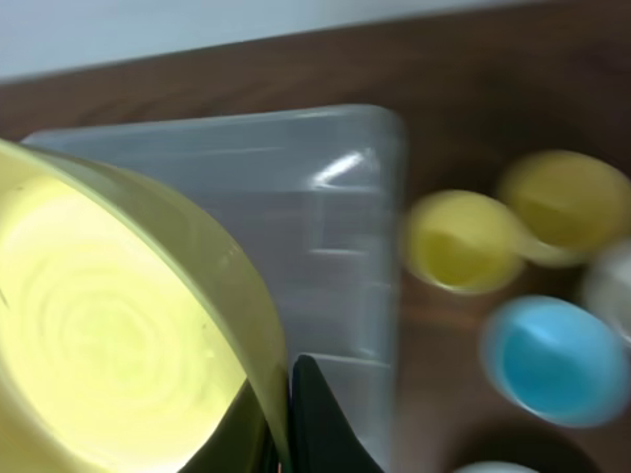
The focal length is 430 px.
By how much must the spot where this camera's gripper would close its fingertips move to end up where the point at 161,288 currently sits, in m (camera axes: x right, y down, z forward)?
(-0.034, -0.020, 0.019)

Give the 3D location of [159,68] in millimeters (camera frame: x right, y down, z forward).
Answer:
(-216, -233, 573)

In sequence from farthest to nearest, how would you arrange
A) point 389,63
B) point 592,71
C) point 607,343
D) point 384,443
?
point 389,63 → point 592,71 → point 384,443 → point 607,343

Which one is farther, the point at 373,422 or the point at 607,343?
the point at 373,422

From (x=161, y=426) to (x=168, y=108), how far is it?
50.4 centimetres

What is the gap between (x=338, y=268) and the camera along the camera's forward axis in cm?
43.1

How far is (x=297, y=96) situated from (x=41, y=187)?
0.428 metres

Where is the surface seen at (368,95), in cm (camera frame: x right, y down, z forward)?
(5.8, -15.7, 48.0)

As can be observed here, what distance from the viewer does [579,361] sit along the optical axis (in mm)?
306

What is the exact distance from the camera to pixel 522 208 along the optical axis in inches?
13.17

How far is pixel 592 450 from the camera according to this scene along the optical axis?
0.347 meters

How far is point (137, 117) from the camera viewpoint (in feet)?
1.834

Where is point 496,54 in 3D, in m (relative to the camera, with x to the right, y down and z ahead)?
(0.187, -0.189, 0.456)

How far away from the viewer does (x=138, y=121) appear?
556 millimetres

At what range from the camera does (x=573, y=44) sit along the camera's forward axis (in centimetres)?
43.8

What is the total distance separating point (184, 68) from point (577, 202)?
48.1cm

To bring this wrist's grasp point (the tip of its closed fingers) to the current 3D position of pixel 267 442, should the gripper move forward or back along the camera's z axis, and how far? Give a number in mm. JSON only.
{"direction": "back", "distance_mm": 33}

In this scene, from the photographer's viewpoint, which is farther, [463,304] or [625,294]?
[463,304]

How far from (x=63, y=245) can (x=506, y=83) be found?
451 millimetres

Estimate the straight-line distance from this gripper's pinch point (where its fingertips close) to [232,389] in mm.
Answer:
28

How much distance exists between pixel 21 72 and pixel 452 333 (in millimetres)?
728

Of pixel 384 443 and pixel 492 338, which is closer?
pixel 492 338

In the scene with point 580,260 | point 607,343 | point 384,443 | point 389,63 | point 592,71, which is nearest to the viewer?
point 607,343

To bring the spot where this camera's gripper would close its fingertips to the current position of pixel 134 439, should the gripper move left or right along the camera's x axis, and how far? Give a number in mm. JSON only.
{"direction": "left", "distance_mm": 47}

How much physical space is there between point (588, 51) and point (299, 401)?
1.623ft

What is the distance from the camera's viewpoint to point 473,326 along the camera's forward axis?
0.390m

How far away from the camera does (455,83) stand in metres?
0.458
